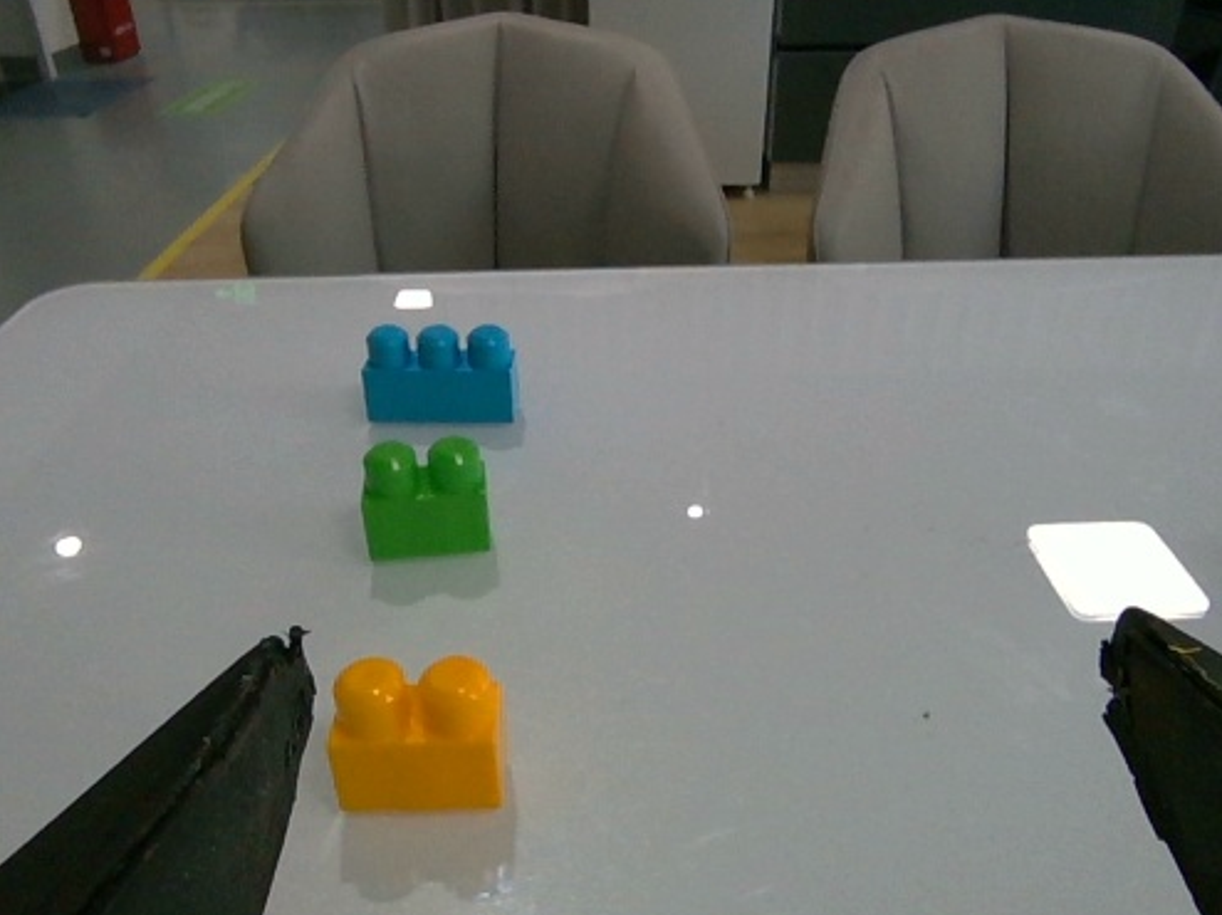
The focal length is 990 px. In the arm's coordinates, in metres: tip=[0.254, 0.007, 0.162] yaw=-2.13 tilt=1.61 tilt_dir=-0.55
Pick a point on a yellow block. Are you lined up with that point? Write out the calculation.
Yellow block: pixel (419, 735)
Where the gripper would land if lowered vertically: below the image
Gap right in the image: about -0.065 m
Gap up in the image: about 0.188 m
Image right, in the arm's axes = (cos(yaw), sin(yaw)) = (cos(-2.13), sin(-2.13)) = (-0.531, -0.848)
Image up, in the arm's axes = (-sin(yaw), cos(yaw)) = (0.848, -0.531)
Move = gap right * image right + gap up * image up = -0.065 * (-0.531, -0.848) + 0.188 * (0.848, -0.531) = (0.194, -0.045) m
Target = tip + move = (0.254, 0.007) + (0.194, -0.045) = (0.448, -0.038) m
Length of the move = sqrt(0.194^2 + (-0.045)^2) = 0.199 m
Lined up (within 0.02 m)? 0.199 >= 0.02, so no
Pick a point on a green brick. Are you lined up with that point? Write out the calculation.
Green brick: pixel (424, 498)
Where the gripper would land if lowered vertically: below the image
Gap right in the image: about -0.086 m
Gap up in the image: about 0.341 m
Image right, in the arm's axes = (cos(yaw), sin(yaw)) = (cos(-2.13), sin(-2.13)) = (-0.531, -0.848)
Image up, in the arm's axes = (-sin(yaw), cos(yaw)) = (0.848, -0.531)
Move = gap right * image right + gap up * image up = -0.086 * (-0.531, -0.848) + 0.341 * (0.848, -0.531) = (0.335, -0.108) m
Target = tip + move = (0.254, 0.007) + (0.335, -0.108) = (0.589, -0.101) m
Length of the move = sqrt(0.335^2 + (-0.108)^2) = 0.352 m
Lined up (within 0.02 m)? 0.352 >= 0.02, so no
